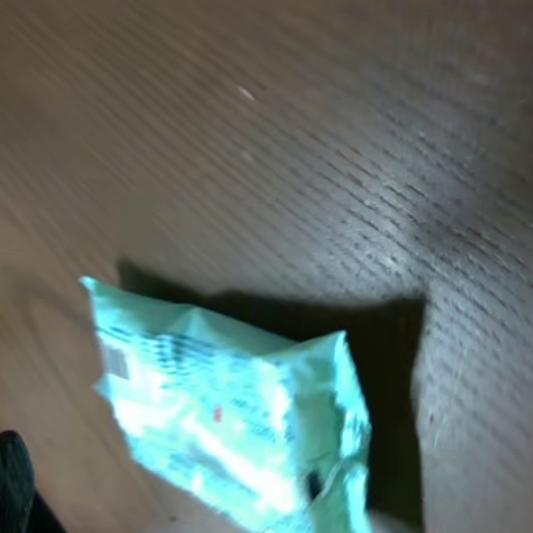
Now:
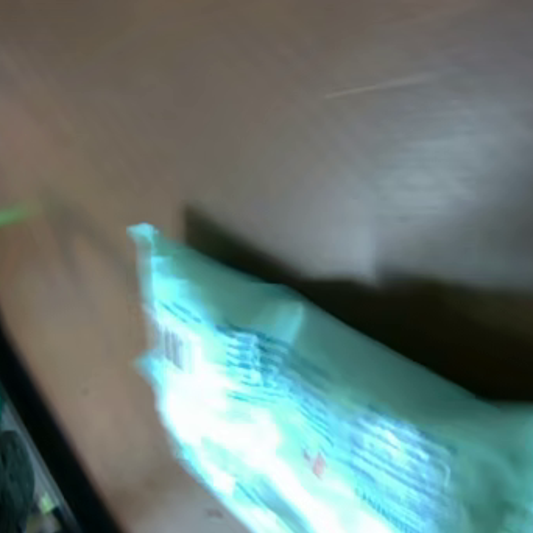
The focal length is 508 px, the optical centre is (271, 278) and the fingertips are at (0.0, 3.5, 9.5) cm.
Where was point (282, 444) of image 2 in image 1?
[198, 411]
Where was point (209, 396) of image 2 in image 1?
[146, 392]
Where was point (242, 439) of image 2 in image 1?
[172, 418]
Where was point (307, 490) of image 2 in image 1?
[216, 435]
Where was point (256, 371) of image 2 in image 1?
[172, 361]
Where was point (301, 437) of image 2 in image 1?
[207, 399]
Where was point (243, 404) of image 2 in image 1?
[169, 390]
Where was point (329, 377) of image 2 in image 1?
[215, 347]
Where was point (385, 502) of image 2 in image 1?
[256, 418]
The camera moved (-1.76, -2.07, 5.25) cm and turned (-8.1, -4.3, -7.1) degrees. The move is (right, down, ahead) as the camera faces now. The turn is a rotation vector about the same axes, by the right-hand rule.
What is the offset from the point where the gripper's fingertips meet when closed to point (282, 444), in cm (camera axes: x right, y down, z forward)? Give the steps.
Same point in image 1: (198, 411)
Lens distortion: small
Without the rotation = (198, 411) rotated by (8.1, 4.3, 7.1) degrees = (227, 329)
Shift in y = 329 - 444 = -115 px
Pixels from centre = 329 - 278 = 51 px
Depth = (focal length × move down - pixels from centre × move ahead) / shift = (508 × (-2.07) - 51 × 5.25) / (-115) = (-1051.56 - 267.75) / (-115) = -1319.31 / (-115) = 11.5 cm
Right of the camera = (x - centre x) × depth / focal length = (282 - 271) × 11.5 / 508 = 0.2 cm
Down from the camera = (y - centre y) × depth / focal length = (444 - 278) × 11.5 / 508 = 3.8 cm
Offset = (right, down, depth) - fingertips = (0.2, 3.8, 11.5) - (0.0, 3.5, 9.5) = (0.2, 0.3, 2.0) cm
Between the fingers? no
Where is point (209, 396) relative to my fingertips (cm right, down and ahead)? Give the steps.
Same point in image 1: (146, 392)
Lens distortion: small
Without the rotation = (146, 392) rotated by (8.1, 4.3, 7.1) degrees = (179, 304)
Shift in y = 304 - 396 = -92 px
Pixels from centre = 304 - 278 = 26 px
Depth = (focal length × move down - pixels from centre × move ahead) / shift = (508 × (-2.07) - 26 × 5.25) / (-92) = (-1051.56 - 136.5) / (-92) = -1188.06 / (-92) = 12.9 cm
Right of the camera = (x - centre x) × depth / focal length = (209 - 271) × 12.9 / 508 = -1.6 cm
Down from the camera = (y - centre y) × depth / focal length = (396 - 278) × 12.9 / 508 = 3.0 cm
Offset = (right, down, depth) - fingertips = (-1.6, 3.0, 12.9) - (0.0, 3.5, 9.5) = (-1.6, -0.5, 3.4) cm
Between the fingers? no
